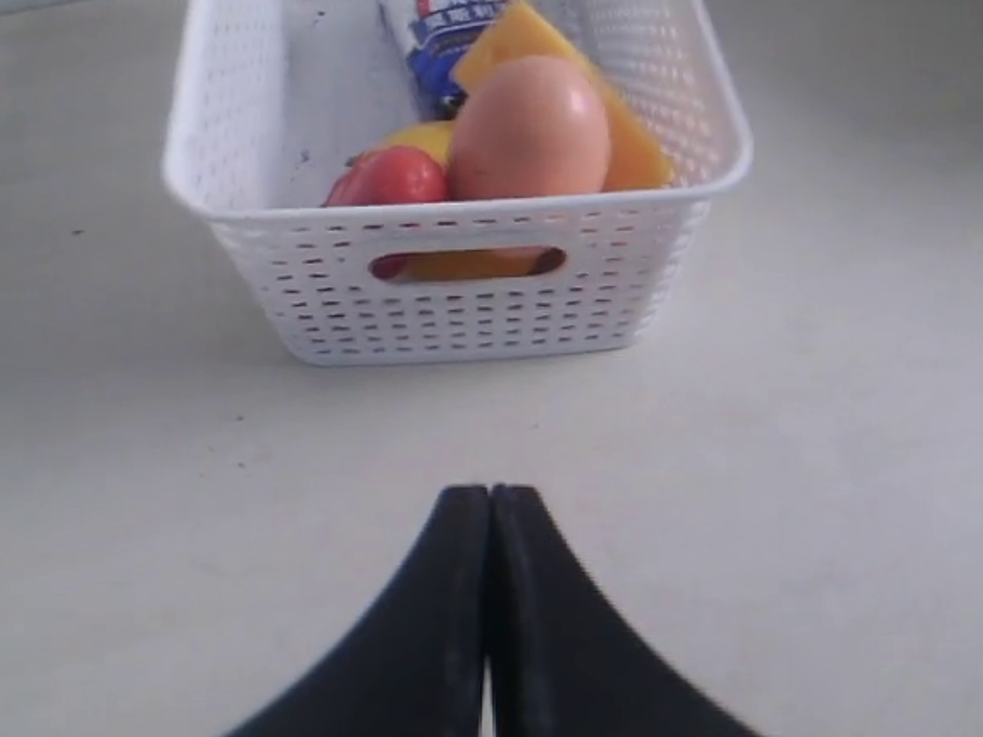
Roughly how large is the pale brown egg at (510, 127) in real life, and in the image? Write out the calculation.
Actual size ≈ 3.9 cm
Edge pixels: (456, 130), (607, 122)
Apparent size = √((607 − 456)² + (130 − 122)²) = 151 px
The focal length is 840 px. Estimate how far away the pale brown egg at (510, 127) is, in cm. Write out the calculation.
Depth = focal length × actual size / apparent size = 840 × 3.9 / 151 = 21.7 cm
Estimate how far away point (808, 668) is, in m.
0.23
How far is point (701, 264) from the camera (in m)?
0.31
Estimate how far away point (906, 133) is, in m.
0.34
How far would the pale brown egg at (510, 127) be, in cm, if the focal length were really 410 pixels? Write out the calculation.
Depth = focal length × actual size / apparent size = 410 × 3.9 / 151 = 10.6 cm
